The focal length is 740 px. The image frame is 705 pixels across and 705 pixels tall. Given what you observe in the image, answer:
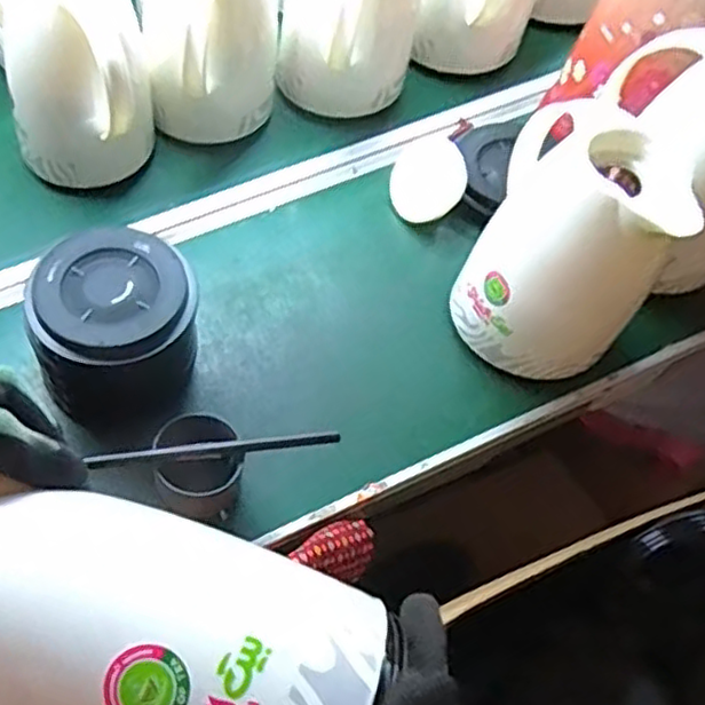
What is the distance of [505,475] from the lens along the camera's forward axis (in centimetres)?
118.0

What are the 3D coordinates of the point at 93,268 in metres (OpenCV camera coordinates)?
(-0.225, -0.072, 0.618)

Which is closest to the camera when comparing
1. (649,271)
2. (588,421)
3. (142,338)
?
(142,338)

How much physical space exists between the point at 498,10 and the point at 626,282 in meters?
0.410

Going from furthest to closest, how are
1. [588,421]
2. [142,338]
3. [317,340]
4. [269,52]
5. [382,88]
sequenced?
[588,421] > [382,88] > [269,52] > [317,340] > [142,338]

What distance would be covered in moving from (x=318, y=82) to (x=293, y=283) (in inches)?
9.22

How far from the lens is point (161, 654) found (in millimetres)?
249

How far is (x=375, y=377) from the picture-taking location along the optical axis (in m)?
0.747

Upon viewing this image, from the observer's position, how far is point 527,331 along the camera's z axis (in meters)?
0.724

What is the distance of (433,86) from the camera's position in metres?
0.995

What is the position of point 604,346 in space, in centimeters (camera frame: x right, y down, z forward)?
(21.9, 0.0, 74.7)

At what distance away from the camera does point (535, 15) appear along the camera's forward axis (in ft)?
3.442

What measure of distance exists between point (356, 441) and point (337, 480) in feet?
0.155

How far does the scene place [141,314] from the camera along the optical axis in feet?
1.953

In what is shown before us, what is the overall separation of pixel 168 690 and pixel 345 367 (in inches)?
20.27

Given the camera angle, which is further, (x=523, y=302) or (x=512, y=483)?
(x=512, y=483)

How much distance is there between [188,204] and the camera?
817 mm

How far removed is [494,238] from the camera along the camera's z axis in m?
0.736

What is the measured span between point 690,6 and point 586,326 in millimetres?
317

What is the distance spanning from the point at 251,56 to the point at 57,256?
13.24 inches

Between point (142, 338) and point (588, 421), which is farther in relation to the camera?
point (588, 421)

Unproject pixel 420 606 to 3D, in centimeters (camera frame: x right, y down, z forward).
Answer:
(2.9, 11.6, 33.9)

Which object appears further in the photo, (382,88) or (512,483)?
(512,483)
